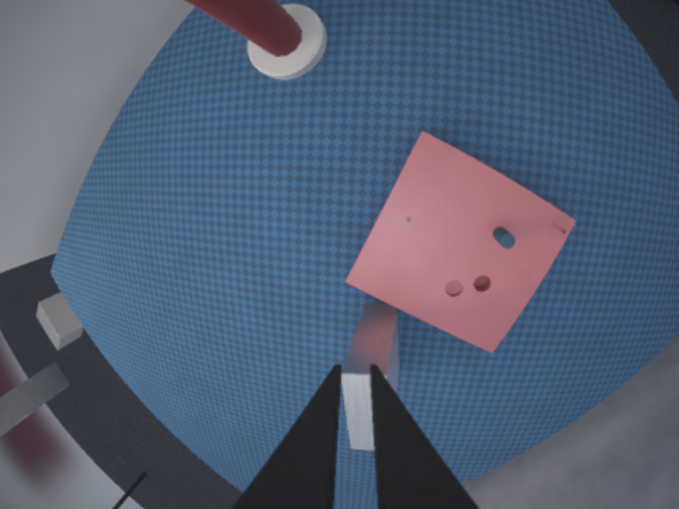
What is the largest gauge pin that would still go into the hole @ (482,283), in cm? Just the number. 1.9
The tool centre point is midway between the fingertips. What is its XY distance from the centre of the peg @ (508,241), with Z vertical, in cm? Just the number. 11.0
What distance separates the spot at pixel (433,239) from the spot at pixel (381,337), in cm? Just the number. 11.0
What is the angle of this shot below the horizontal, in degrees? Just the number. 69
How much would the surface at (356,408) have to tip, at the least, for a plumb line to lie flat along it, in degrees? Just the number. 90
